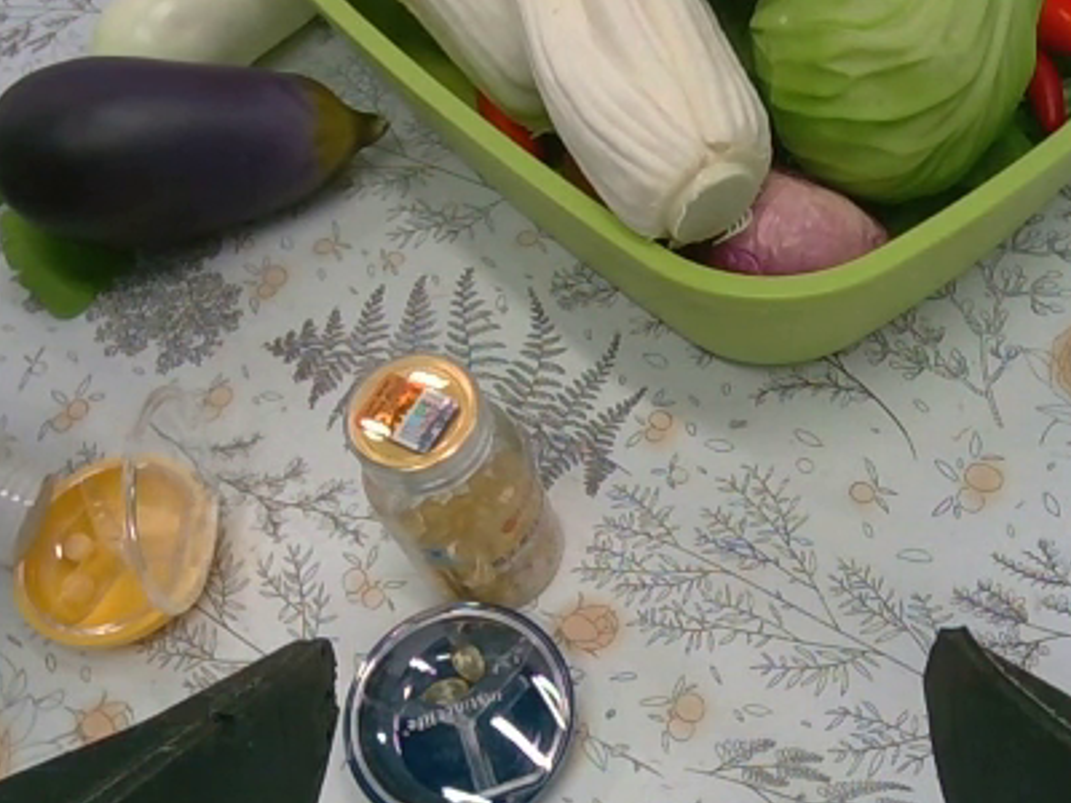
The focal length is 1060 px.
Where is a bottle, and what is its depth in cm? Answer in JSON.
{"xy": [459, 496], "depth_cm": 29.7}
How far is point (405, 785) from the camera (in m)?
0.326
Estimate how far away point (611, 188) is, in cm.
31.6
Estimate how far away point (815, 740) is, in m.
0.334
